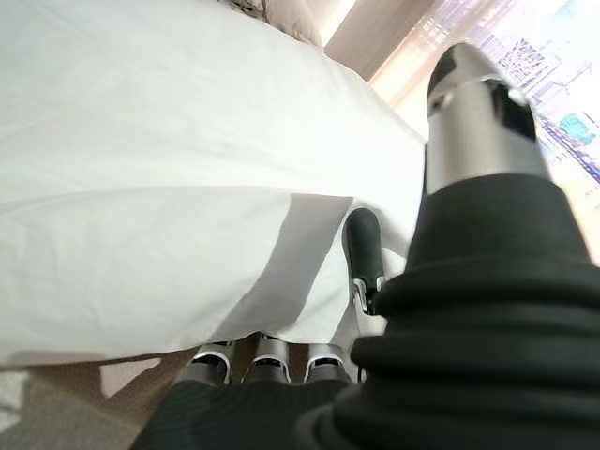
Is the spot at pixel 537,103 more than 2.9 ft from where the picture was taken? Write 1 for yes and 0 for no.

1

